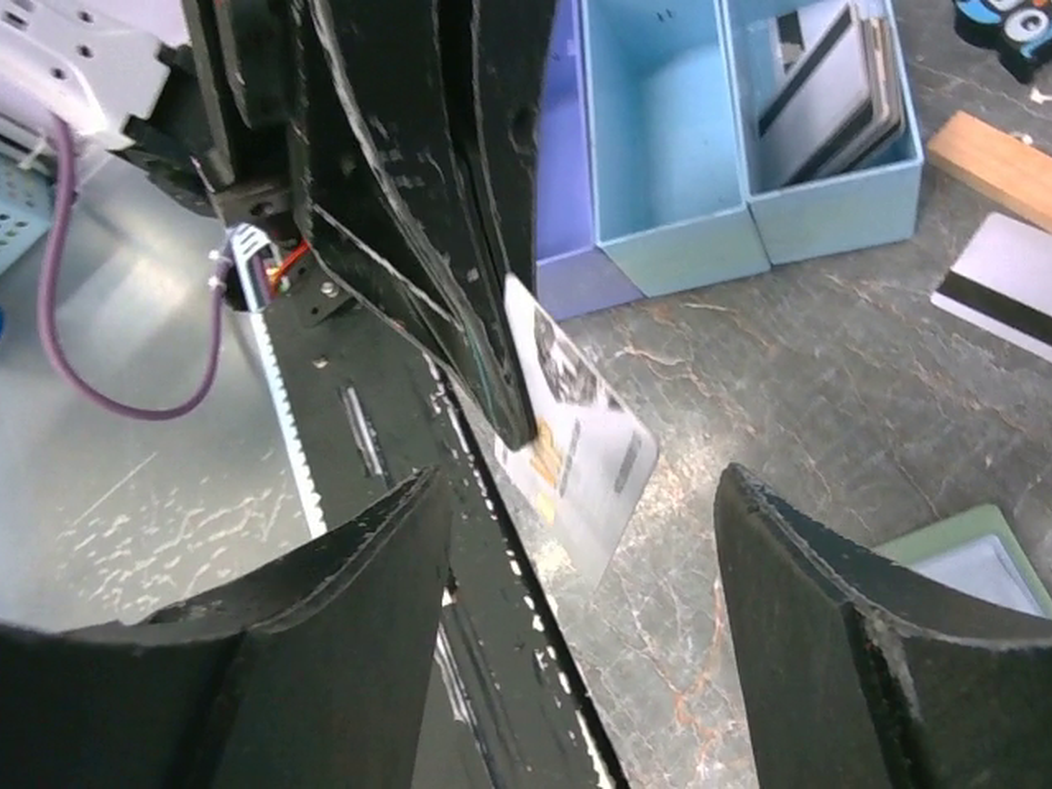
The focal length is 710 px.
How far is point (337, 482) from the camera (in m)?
0.468
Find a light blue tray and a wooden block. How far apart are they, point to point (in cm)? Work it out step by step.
Light blue tray: at (669, 148), depth ≈ 42.7 cm
Wooden block: at (1015, 170), depth ≈ 32.9 cm
Difference across the image ≈ 15.7 cm
Depth difference = 42.7 - 32.9 = 9.8 cm
Straight-line distance = √(difference across the image² + depth difference²) = √(15.7² + 9.8²) = 18.5 cm
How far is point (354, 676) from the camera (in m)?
0.085
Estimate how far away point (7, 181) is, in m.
0.683
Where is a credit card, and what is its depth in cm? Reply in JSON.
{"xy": [579, 446], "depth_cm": 16.8}
